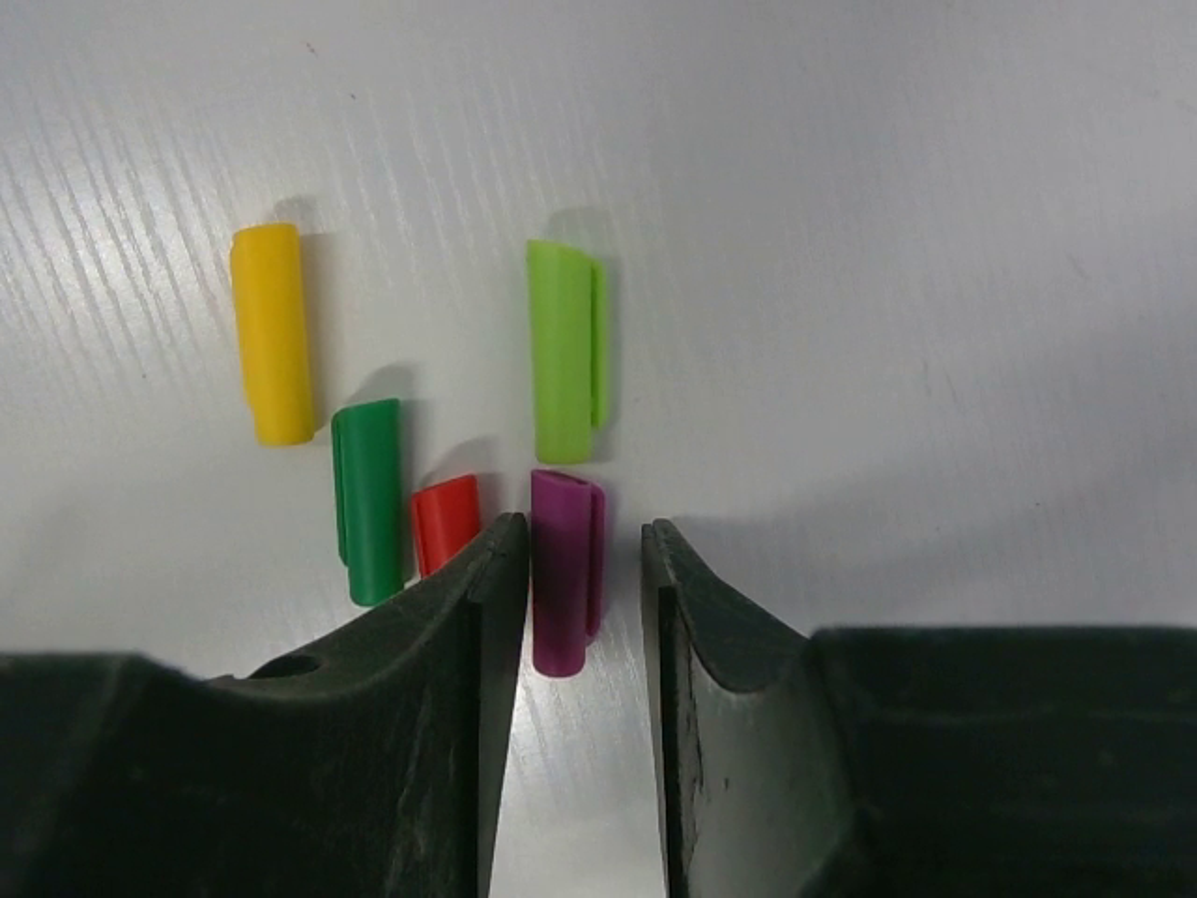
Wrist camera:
If someone pokes the right side of the yellow cap at (264, 260) from the camera's perspective, does it slide closer or farther with respect to the green cap at (567, 281)? farther
Does the yellow cap at (264, 260) appear somewhere other than right of the photo's centre? yes
